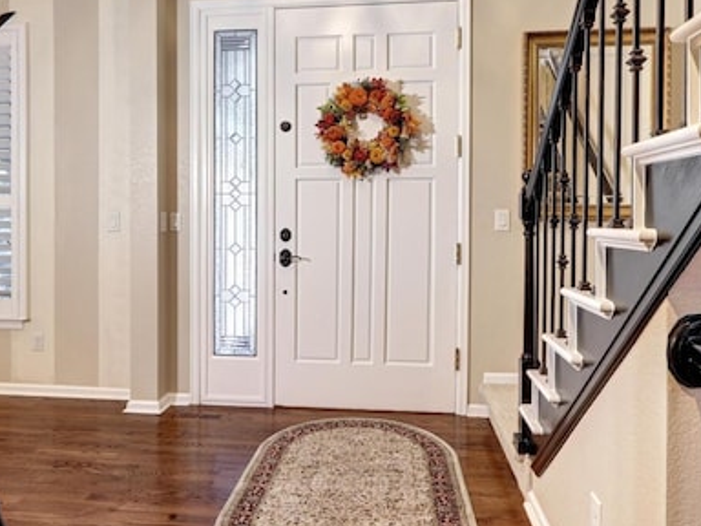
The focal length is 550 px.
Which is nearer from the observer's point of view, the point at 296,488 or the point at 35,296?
the point at 296,488

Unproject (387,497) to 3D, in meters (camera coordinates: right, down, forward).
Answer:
(0.15, 0.93, 2.30)

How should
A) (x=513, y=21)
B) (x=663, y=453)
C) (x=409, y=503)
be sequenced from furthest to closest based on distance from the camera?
1. (x=513, y=21)
2. (x=409, y=503)
3. (x=663, y=453)

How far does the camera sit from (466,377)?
3212 mm

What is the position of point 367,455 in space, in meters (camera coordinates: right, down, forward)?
(0.08, 0.90, 2.67)

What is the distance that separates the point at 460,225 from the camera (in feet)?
10.3

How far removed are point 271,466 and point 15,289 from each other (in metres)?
2.11

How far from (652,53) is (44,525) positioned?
3606 mm

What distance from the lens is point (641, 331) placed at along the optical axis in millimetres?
1257

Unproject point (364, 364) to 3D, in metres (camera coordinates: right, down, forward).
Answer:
(0.08, 0.58, 3.29)

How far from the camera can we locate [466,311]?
10.5 feet

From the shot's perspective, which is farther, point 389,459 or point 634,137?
point 389,459

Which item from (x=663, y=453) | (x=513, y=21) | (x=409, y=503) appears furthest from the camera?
(x=513, y=21)

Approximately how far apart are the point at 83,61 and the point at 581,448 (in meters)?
3.40

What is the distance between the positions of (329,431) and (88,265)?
6.03ft

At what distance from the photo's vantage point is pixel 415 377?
3.26m

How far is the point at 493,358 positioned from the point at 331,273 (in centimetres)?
105

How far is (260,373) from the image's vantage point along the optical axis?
132 inches

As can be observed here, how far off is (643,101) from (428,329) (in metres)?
1.73

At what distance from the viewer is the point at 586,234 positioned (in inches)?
61.1

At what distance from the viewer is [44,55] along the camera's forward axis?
3.34 m

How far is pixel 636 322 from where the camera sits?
4.15ft

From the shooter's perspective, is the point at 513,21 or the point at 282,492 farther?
the point at 513,21
